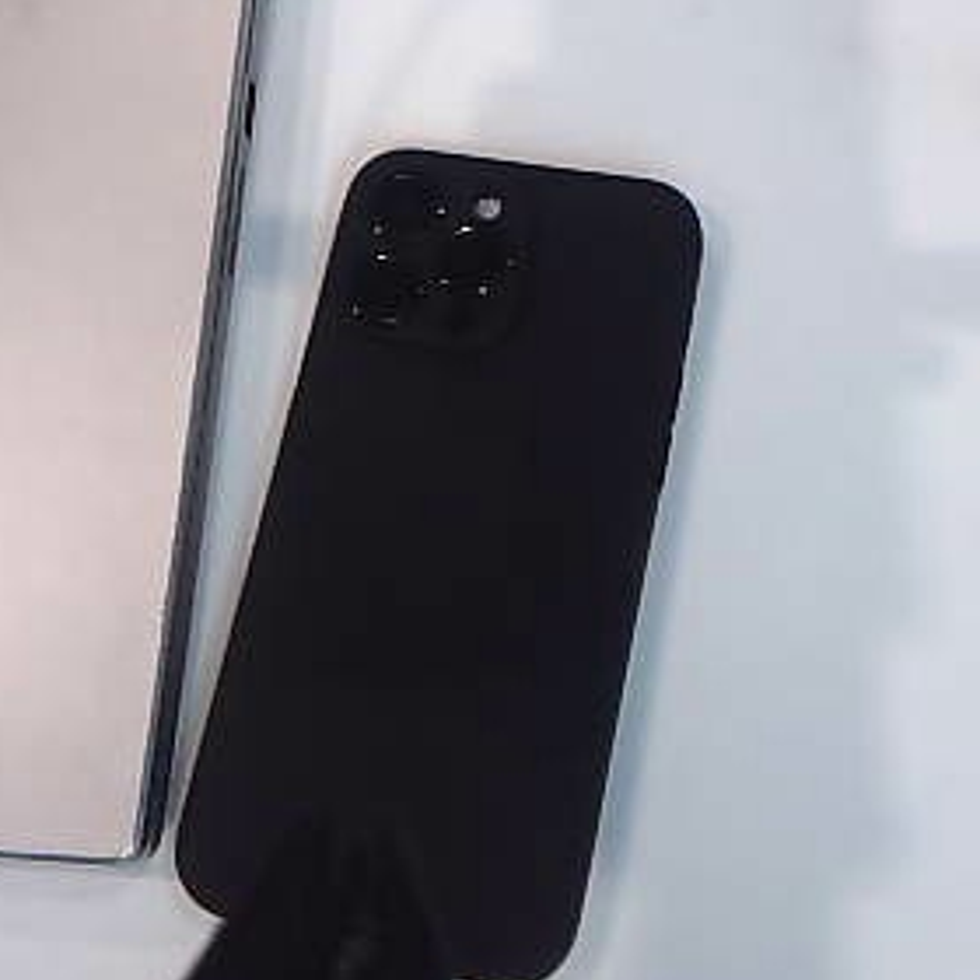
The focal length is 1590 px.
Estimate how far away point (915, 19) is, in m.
0.354
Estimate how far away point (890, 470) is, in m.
0.322
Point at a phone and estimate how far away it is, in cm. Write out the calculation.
Position in the image: (421, 680)
Edge pixels: (263, 514), (639, 598)
Apparent span = √((639 - 263)² + (598 - 514)²) = 385 px
Real span ≈ 7.6 cm
Distance from the camera = focal length × real span / apparent span = 1590 × 7.6 / 385 = 31.4 cm
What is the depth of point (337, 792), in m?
0.304
